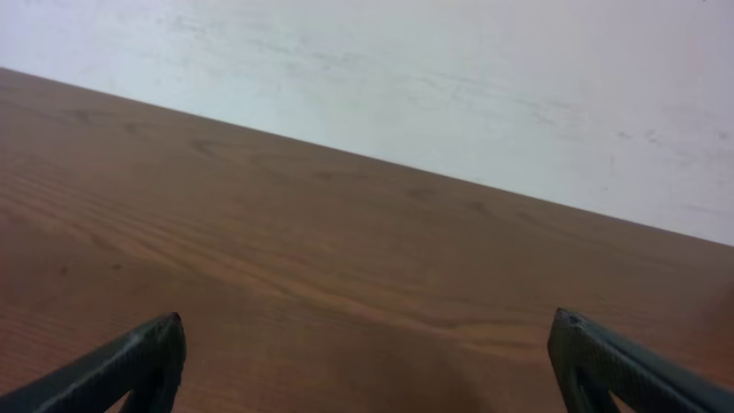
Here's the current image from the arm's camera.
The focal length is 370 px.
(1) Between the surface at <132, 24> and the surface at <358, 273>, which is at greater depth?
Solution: The surface at <132, 24>
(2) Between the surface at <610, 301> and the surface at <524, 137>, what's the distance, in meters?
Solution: About 0.249 meters
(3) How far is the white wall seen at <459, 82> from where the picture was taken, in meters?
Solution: About 0.525 meters
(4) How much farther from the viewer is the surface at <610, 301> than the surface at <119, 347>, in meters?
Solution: About 0.324 meters
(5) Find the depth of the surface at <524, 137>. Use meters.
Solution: About 0.540 meters
